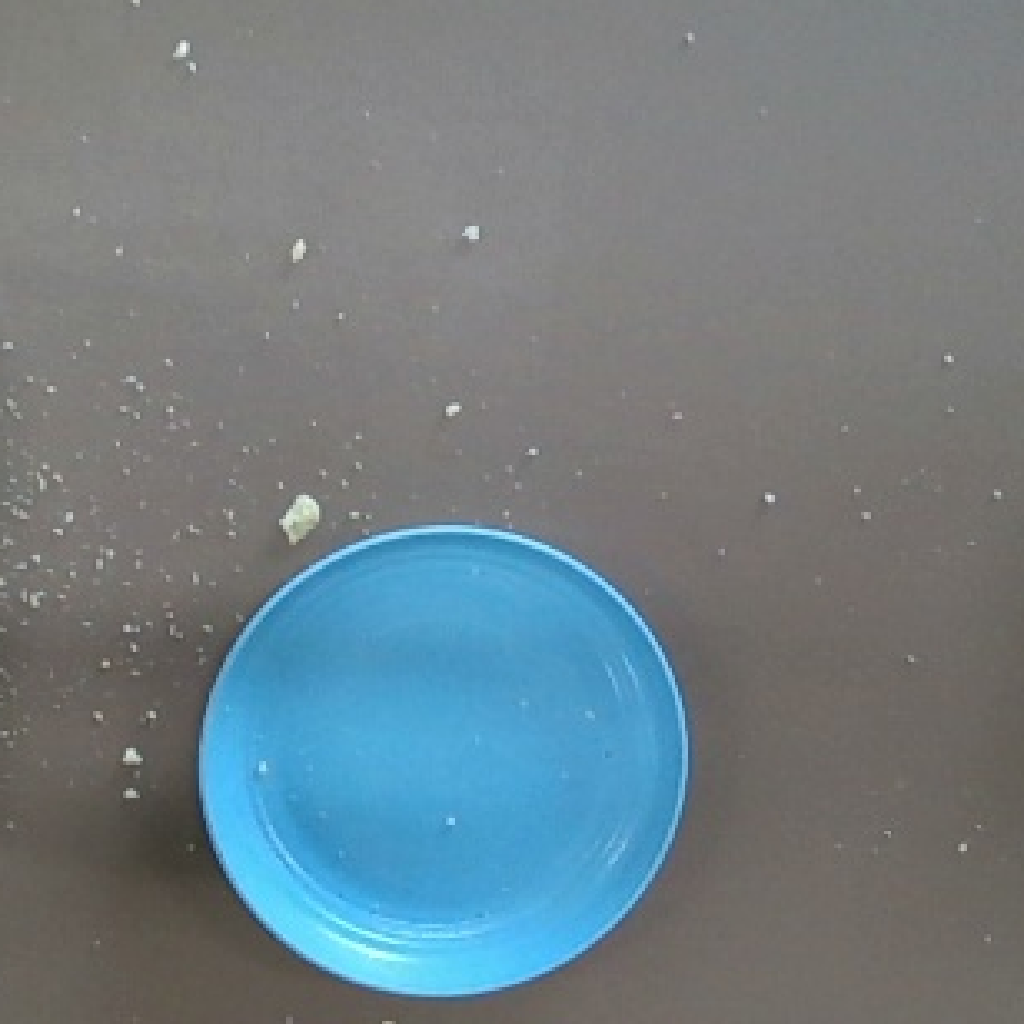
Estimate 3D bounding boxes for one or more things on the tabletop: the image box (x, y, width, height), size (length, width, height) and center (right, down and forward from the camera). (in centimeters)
- blue plate: [199, 525, 489, 472], [19.3, 19.2, 1.9], [-2.8, 10.3, 52.9] cm

